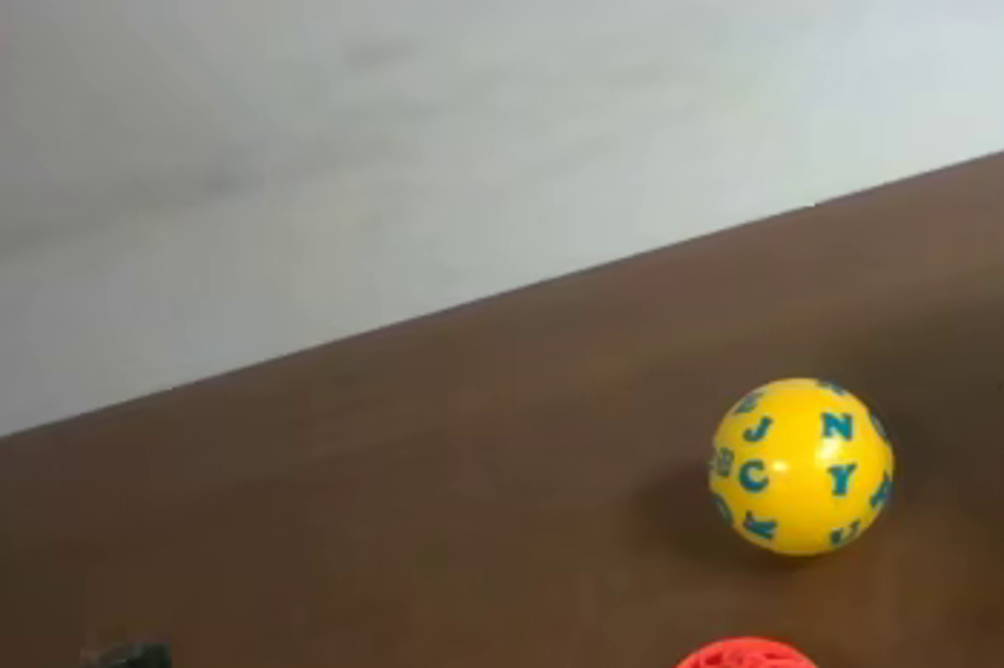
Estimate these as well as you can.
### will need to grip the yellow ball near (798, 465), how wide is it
roughly 6.4 centimetres

